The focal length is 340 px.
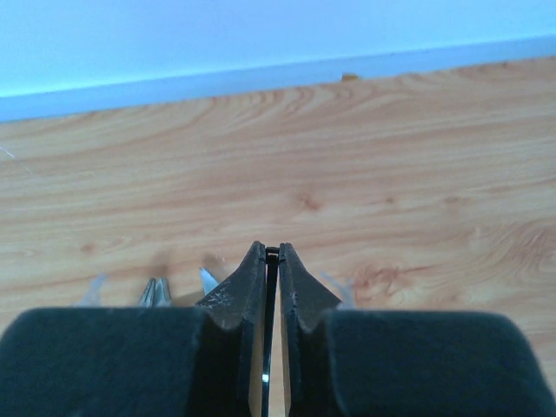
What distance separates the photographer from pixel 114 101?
0.242 metres

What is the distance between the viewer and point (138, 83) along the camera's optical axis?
0.806 feet

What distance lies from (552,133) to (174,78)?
11.22 inches

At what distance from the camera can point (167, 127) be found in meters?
0.239

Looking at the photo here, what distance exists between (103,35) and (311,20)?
0.434ft

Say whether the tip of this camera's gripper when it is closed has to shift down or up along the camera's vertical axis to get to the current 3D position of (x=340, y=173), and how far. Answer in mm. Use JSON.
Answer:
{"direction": "up", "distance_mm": 43}

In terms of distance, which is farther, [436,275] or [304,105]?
[304,105]

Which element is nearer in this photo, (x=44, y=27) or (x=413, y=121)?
(x=44, y=27)

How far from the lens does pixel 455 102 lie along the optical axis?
0.252 meters

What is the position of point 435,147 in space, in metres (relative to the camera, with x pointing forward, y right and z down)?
(0.244, 0.116, -0.043)

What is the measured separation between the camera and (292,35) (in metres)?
0.229

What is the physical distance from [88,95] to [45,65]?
30 mm

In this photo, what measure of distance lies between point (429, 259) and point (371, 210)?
51mm

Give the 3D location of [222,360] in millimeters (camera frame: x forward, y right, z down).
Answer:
(40, -6, 18)

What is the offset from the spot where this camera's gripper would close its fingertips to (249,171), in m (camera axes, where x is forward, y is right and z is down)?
(0.086, -0.011, -0.044)

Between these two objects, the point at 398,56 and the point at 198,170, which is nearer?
the point at 198,170

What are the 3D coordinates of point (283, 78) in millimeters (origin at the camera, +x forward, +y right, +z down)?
(251, 6, -95)

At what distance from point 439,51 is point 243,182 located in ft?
0.606

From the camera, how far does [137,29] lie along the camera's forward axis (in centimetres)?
21.0

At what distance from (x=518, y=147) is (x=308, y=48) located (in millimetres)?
171

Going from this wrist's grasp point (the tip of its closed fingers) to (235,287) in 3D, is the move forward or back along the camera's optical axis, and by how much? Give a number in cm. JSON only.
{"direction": "back", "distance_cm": 5.5}

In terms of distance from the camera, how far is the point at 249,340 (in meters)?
0.044

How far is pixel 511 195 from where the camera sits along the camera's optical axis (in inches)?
9.42

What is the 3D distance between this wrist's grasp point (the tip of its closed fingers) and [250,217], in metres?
0.081

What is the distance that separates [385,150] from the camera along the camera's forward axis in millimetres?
242
